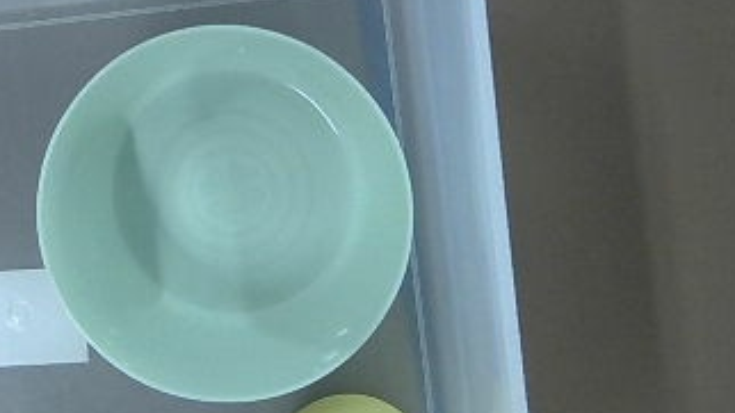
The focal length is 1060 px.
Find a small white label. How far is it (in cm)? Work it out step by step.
Position in the image: (17, 320)
Endpoints: (21, 269), (26, 362)
Span in the image = sqrt((26 - 21)^2 + (362 - 269)^2) = 93 px
Physical span ≈ 3.4 cm
Distance = focal length * physical span / span in the image = 1060 * 3.4 / 93 = 38.8 cm
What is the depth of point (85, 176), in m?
0.36
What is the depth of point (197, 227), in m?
0.37
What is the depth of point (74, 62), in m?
0.38
